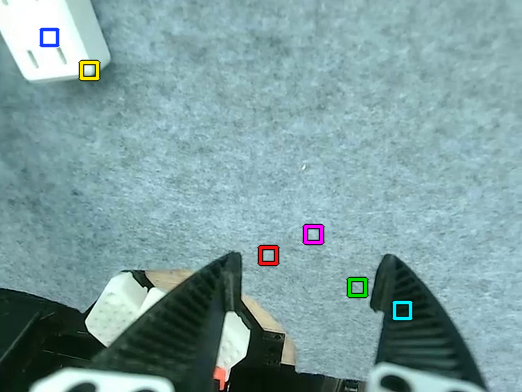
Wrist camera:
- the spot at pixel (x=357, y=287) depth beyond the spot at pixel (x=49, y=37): 0.080 metres
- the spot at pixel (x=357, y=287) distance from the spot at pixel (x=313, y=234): 0.046 metres
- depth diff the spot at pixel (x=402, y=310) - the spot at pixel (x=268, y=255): -0.111 metres
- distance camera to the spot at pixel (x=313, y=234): 0.194 metres
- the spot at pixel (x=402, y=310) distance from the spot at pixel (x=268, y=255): 0.116 metres
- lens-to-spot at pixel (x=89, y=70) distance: 0.141 metres
